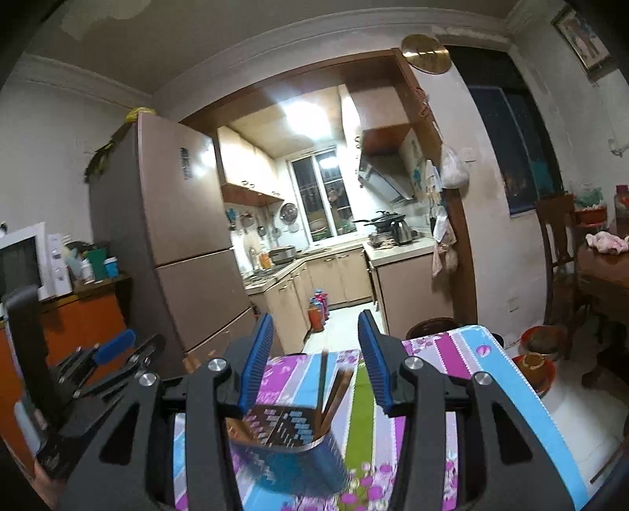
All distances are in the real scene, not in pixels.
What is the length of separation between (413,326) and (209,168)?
1.689 m

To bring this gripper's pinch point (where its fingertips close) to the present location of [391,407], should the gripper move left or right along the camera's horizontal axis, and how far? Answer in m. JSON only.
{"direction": "right", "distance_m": 0.023}

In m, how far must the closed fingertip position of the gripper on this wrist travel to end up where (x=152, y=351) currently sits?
0.153

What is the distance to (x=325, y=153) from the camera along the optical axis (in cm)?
340.7

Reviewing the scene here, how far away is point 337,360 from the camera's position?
0.598 metres

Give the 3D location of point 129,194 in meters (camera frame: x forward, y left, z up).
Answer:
(0.755, 0.776, 0.272)

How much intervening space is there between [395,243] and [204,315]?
155.6cm

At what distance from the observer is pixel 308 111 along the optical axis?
2206 mm

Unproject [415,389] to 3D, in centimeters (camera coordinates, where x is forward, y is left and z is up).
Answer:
(6.6, -3.3, -4.3)

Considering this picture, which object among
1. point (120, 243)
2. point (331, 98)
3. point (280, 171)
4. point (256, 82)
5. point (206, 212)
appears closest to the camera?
point (120, 243)

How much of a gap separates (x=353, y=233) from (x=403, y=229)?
5.415ft

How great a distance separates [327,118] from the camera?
8.096 feet

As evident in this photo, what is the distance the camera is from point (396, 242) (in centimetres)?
192.1

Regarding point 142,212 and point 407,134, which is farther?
point 407,134

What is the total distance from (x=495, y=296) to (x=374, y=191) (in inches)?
94.44

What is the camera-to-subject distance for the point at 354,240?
3261 mm

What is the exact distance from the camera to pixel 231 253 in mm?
1262

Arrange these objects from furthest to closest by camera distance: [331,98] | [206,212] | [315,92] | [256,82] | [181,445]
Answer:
[331,98]
[315,92]
[256,82]
[206,212]
[181,445]

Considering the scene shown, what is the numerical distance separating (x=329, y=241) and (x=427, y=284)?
6.945 feet

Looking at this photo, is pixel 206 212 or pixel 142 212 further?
pixel 206 212

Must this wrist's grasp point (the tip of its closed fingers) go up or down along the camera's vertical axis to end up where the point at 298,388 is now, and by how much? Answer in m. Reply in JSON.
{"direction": "down", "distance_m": 0.264}

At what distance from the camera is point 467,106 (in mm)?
1057

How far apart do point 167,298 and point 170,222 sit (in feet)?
1.028

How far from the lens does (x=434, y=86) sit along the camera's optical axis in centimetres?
106.8

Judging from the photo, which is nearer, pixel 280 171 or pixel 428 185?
pixel 428 185

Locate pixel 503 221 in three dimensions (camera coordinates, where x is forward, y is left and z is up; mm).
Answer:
(1131, -1139, 233)

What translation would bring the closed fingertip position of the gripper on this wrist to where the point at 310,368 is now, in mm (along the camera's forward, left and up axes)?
(458, 16, -247)
